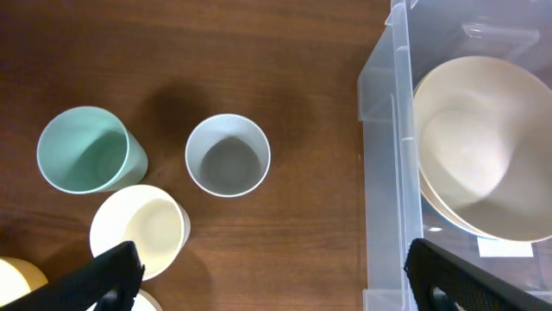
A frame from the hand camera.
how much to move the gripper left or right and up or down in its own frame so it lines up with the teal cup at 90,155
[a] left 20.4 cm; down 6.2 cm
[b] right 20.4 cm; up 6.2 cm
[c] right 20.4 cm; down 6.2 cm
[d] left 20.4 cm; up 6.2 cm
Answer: a
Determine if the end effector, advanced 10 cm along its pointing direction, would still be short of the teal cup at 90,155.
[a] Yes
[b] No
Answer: a
